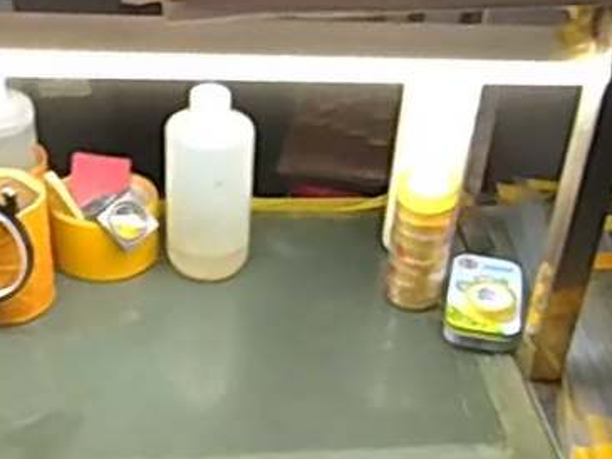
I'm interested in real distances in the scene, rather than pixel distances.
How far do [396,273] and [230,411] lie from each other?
0.203 meters

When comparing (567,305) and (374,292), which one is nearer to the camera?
(567,305)

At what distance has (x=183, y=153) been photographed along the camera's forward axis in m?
0.867

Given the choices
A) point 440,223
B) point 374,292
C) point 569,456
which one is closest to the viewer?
point 569,456

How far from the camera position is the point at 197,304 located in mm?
938

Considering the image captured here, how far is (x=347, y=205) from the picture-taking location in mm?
1032

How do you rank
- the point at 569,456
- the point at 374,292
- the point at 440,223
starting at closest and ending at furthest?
the point at 569,456 → the point at 440,223 → the point at 374,292

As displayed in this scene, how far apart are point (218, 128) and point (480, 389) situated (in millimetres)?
298

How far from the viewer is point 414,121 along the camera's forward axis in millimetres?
892

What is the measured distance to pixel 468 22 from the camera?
2.557ft

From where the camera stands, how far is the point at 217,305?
942 millimetres

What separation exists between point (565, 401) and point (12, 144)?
0.506 m

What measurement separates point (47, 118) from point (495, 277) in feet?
1.360

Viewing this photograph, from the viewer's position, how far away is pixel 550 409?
838mm

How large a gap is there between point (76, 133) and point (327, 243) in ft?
0.823

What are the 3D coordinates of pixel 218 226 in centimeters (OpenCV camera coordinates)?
(-7.6, -0.2, 90.4)

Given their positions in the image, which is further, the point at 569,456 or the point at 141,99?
the point at 141,99

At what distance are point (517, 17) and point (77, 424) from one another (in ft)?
1.446

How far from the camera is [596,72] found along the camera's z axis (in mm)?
738

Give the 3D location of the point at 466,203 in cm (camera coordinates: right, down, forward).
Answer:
(16.5, -2.6, 108.2)

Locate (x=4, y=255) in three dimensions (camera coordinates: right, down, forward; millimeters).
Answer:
(-236, 21, 815)

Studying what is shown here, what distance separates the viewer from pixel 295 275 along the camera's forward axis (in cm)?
96.5

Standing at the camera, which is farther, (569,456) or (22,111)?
(22,111)
